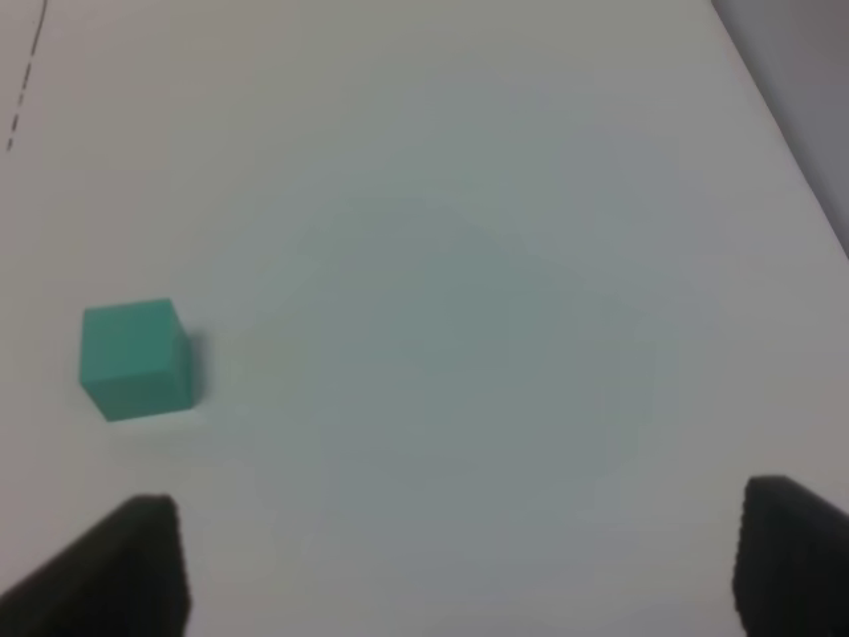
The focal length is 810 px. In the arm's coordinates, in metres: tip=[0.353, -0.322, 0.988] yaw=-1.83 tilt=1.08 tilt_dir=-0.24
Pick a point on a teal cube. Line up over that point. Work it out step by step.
Teal cube: at (131, 360)
Spot straight below the gripper: below the image
Offset right in the image ≈ -0.139 m
Offset up in the image ≈ 0.172 m
Image right, in the arm's axes = (cos(yaw), sin(yaw)) = (cos(-1.83), sin(-1.83)) = (-0.256, -0.967)
Image up, in the arm's axes = (-sin(yaw), cos(yaw)) = (0.967, -0.256)
Move = offset right × image right + offset up × image up = -0.139 × (-0.256, -0.967) + 0.172 × (0.967, -0.256) = (0.202, 0.090) m
Target = tip + move = (0.353, -0.322) + (0.202, 0.090) = (0.555, -0.232) m
Length of the move = √(0.202² + 0.090²) = 0.221 m
Lined up to begin with (within 0.02 m)? 0.221 ≥ 0.02, so no
